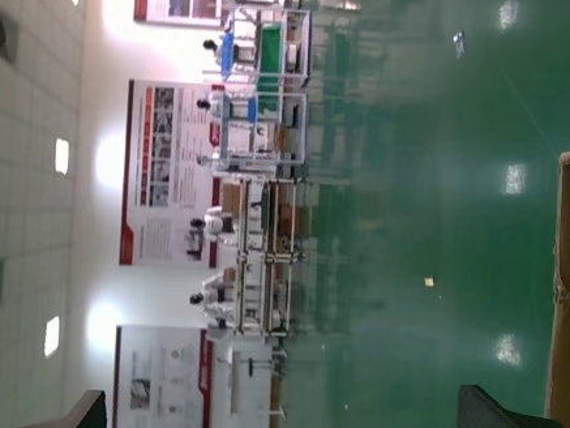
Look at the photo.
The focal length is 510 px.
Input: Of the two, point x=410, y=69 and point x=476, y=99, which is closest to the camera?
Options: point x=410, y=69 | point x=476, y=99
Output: point x=476, y=99
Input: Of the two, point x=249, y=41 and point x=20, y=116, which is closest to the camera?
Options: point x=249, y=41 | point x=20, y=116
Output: point x=20, y=116
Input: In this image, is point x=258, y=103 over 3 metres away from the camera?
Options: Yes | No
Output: Yes
